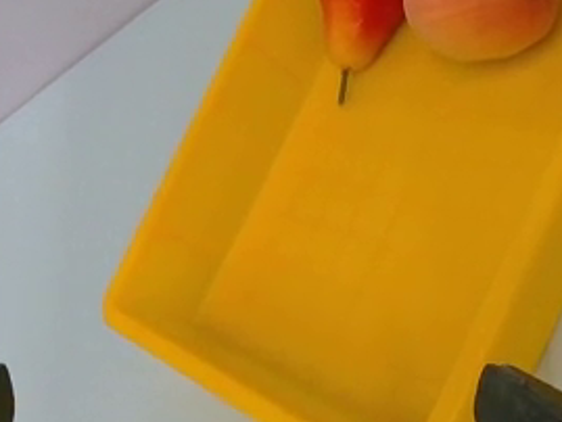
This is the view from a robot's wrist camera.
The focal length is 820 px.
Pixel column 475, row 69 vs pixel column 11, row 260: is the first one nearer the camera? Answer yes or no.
Yes
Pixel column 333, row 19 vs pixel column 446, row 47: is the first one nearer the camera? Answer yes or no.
No
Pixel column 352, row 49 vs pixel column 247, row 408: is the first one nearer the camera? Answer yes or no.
No
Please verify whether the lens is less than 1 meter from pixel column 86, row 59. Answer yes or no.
Yes
